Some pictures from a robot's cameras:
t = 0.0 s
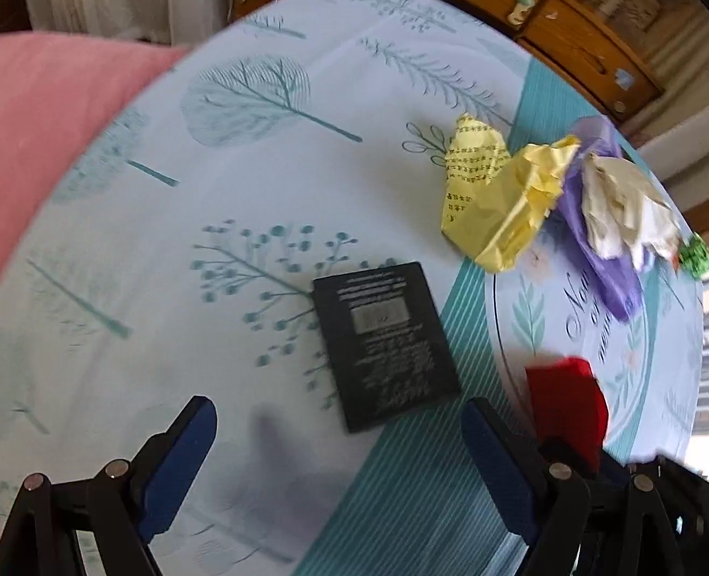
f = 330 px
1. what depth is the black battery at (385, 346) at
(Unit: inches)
6.0
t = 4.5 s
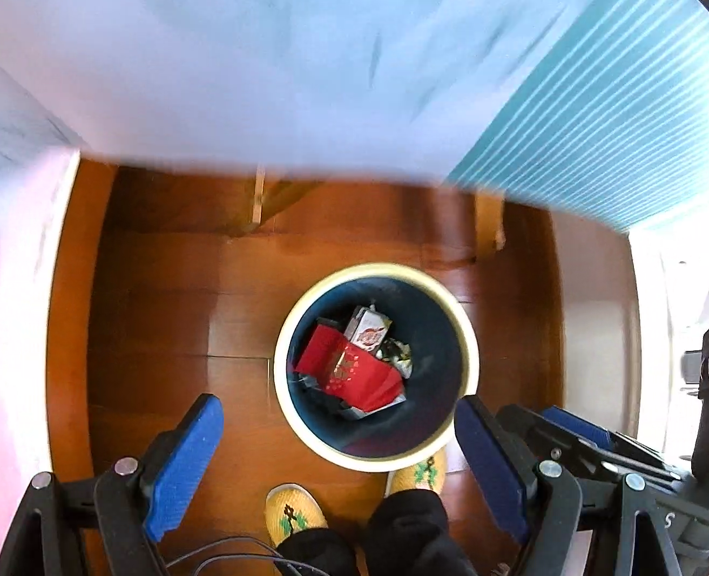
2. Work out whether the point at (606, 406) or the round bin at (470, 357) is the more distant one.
point at (606, 406)
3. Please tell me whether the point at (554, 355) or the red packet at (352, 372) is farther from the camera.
point at (554, 355)
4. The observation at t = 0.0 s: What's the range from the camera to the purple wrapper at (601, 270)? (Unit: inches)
7.2
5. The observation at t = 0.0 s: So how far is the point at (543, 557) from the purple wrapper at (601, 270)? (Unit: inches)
8.1
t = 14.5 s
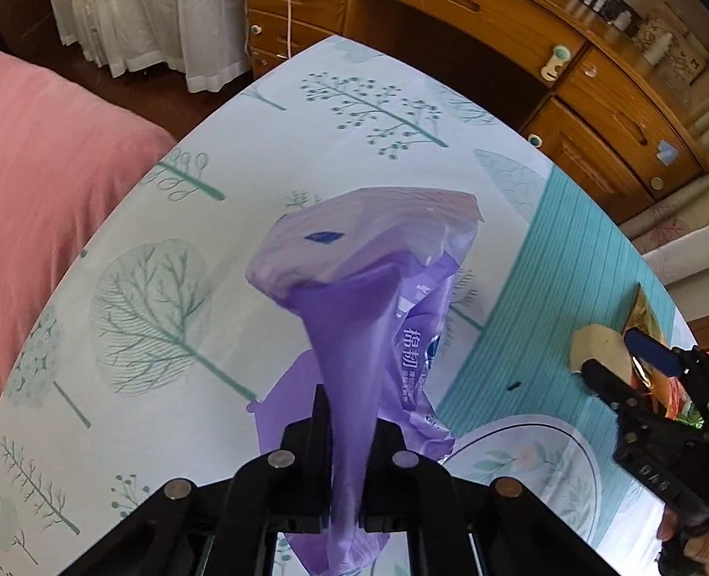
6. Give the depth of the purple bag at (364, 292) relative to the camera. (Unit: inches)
2.8
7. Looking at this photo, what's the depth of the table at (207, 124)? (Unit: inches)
8.3
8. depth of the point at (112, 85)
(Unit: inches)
37.3
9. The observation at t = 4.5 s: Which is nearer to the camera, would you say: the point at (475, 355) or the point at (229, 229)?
point at (475, 355)
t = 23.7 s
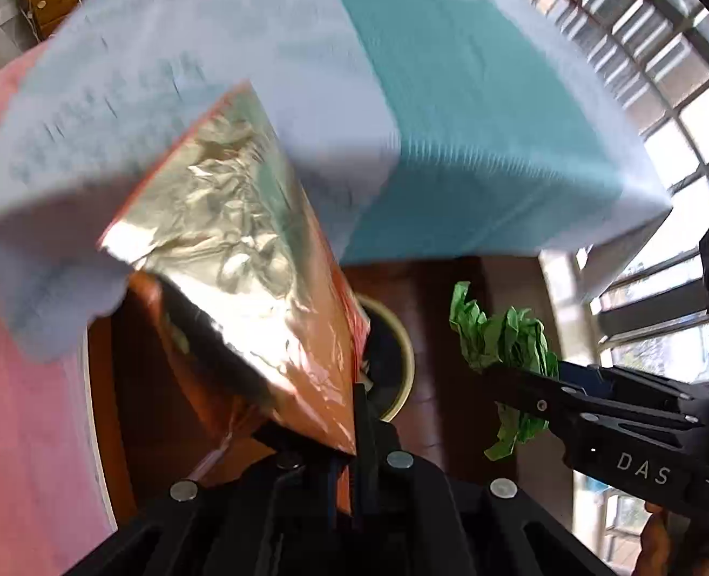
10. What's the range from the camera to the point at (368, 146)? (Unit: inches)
5.8
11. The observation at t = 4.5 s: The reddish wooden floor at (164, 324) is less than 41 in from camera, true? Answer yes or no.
Yes.
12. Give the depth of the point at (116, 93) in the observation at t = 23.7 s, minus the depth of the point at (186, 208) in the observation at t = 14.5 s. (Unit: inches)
-2.5
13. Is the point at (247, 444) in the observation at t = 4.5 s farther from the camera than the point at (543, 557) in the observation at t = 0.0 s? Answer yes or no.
Yes.
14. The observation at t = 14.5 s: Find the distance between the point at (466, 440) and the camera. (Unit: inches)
6.9
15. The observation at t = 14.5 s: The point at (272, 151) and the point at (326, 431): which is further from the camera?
point at (272, 151)
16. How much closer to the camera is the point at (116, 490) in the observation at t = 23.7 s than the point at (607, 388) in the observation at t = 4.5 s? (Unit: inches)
3.2
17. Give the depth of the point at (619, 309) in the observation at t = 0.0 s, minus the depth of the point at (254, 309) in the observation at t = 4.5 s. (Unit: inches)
-15.9
